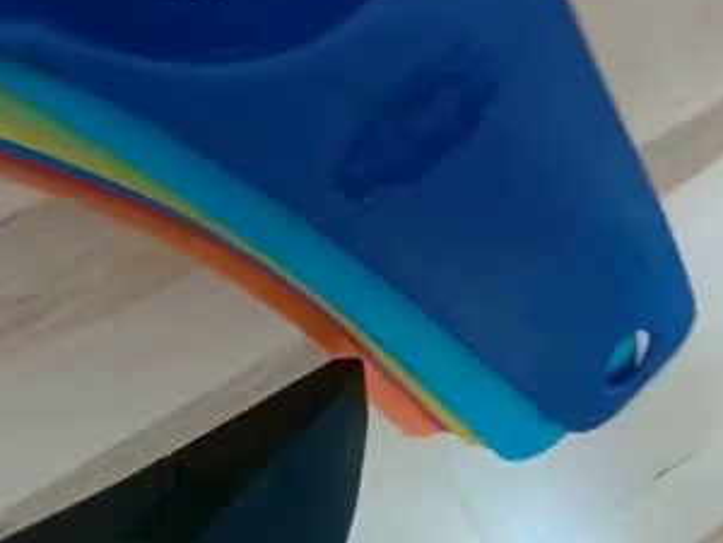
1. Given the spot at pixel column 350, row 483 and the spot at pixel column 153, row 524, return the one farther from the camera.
The spot at pixel column 350, row 483.
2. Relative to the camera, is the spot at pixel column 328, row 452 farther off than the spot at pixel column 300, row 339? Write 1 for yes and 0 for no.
0
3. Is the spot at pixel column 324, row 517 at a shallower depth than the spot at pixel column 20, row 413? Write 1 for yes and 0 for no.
1
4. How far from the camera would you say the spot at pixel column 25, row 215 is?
0.142 m.
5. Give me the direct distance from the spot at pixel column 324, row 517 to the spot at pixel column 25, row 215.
0.082 m.
